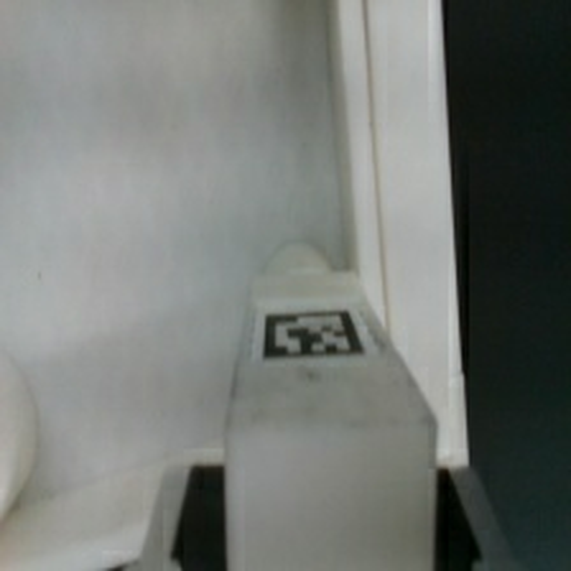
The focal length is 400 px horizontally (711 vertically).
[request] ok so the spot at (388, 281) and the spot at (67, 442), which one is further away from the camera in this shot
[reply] The spot at (67, 442)
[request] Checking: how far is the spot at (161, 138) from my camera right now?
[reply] 14.2 cm
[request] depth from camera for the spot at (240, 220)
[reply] 14.7 cm
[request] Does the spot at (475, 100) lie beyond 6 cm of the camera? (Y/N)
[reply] Y
